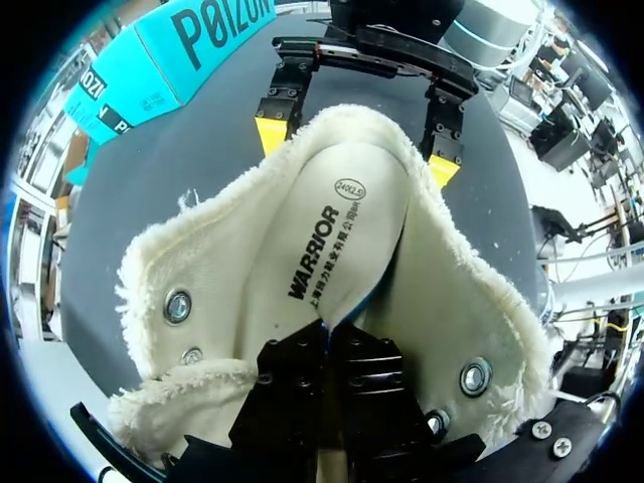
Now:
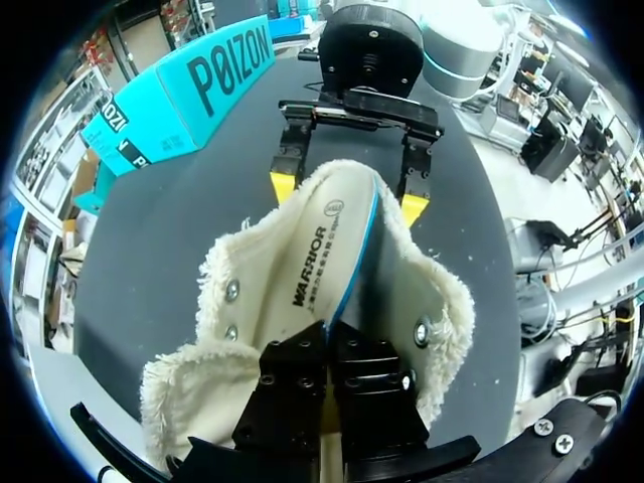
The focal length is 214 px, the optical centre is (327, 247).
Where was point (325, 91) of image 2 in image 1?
[333, 25]
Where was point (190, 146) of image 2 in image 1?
[172, 103]
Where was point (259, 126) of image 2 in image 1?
[252, 77]
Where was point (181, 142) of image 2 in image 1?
[162, 99]
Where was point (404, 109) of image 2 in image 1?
[433, 54]
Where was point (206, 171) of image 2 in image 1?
[188, 129]
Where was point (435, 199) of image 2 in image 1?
[464, 167]
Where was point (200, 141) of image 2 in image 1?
[184, 97]
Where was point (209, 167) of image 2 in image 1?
[192, 124]
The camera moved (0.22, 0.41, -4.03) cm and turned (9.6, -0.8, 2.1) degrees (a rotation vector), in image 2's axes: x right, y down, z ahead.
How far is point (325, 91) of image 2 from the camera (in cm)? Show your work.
In image 1: (333, 25)
Lens distortion: too large to triangulate
Depth by eye ≈ 15.5 cm
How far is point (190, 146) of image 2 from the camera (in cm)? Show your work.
In image 1: (172, 103)
Lens distortion: too large to triangulate
Depth by eye ≈ 23.6 cm
